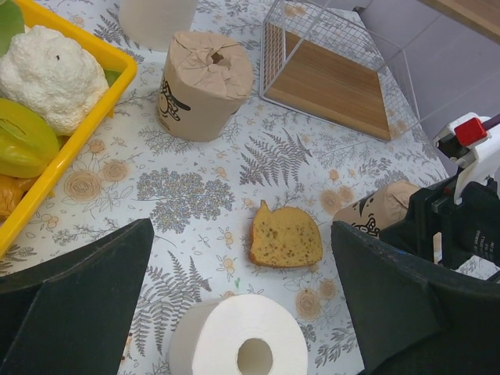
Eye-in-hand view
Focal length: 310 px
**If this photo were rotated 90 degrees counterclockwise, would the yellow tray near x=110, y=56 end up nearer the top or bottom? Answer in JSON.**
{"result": "bottom"}

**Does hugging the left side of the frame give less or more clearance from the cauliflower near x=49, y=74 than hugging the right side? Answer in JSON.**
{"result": "less"}

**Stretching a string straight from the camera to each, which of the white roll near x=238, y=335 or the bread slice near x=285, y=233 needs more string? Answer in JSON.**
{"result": "the bread slice"}

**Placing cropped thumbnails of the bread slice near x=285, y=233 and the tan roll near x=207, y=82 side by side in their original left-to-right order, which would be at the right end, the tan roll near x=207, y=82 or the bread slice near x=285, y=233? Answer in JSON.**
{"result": "the bread slice"}

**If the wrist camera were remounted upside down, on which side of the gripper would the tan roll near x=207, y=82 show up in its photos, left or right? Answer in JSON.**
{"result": "right"}

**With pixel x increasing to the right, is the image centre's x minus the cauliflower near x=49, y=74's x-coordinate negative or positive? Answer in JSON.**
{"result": "positive"}

